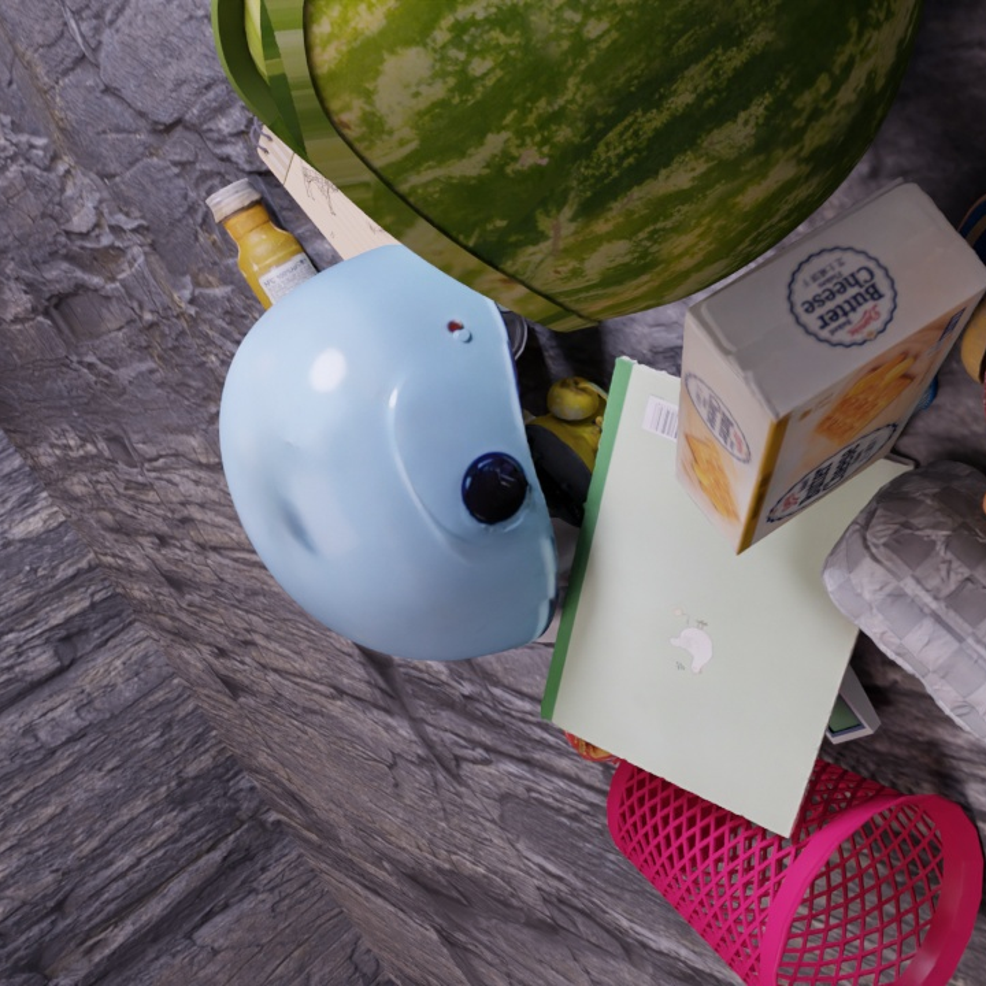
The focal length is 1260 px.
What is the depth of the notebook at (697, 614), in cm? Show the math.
Edge pixels: (890, 459), (765, 830)
Physical size ≈ 23.0 cm
Size in the image = sqrt((890 - 765)^2 + (830 - 459)^2) = 391 px
Depth = focal length * physical size / size in the image = 1260 * 23.0 / 391 = 74.1 cm
